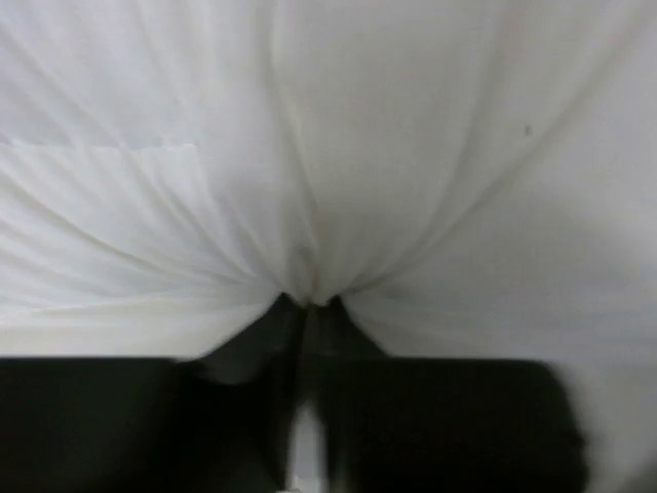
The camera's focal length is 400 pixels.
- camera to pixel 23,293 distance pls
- Its depth is about 17.1 centimeters.
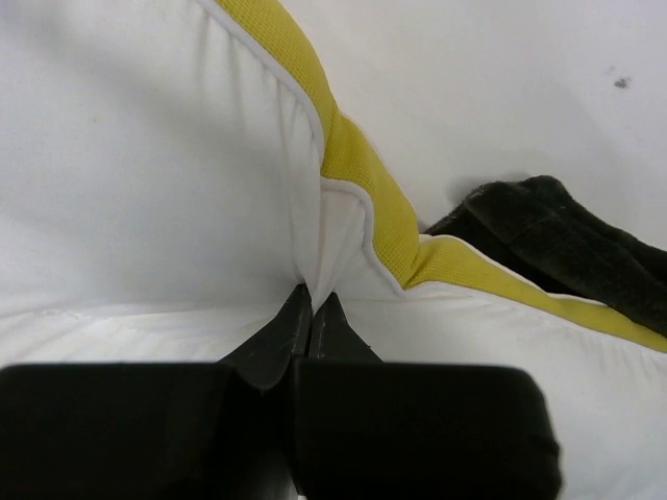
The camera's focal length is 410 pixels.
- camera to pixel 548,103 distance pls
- Its depth is about 31.4 centimeters.
